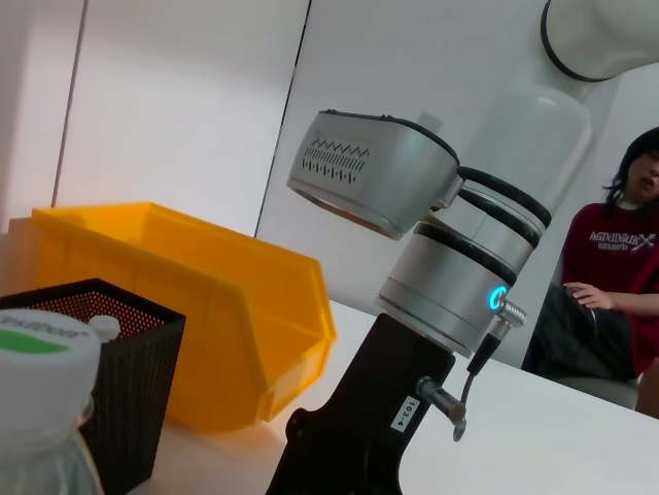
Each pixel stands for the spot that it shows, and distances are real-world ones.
Input: How much distance lies between the spot at (178, 434) and the spot at (240, 327), point to point? Roughly is fine. Answer in a sentence.
Output: That's roughly 4 inches.
Input: I wonder if the spot at (613, 224) is further away from the camera than the spot at (384, 103). Answer yes or no.
Output: Yes.
Input: Taking depth into account, what's the distance between the spot at (384, 103) and the spot at (569, 261)? Roughly is fine. Tell me briefly.
Output: Around 61 inches, point to point.
Input: Is the spot at (240, 327) located more distant from the camera compared to the spot at (363, 21)? Answer yes or no.
Output: No.
Input: Distance between the spot at (178, 381) and the spot at (613, 224) please
Roughly is fine. Tell me briefly.
Output: Approximately 75 inches.
Input: Between the spot at (569, 261) and the spot at (178, 381), which is at greater depth? Tell me briefly.
Output: Looks like the spot at (569, 261).
Input: What depth would a depth sensor at the camera report for the spot at (178, 434)? Roughly is fine. Answer in a sentence.
Output: Its depth is about 18 inches.
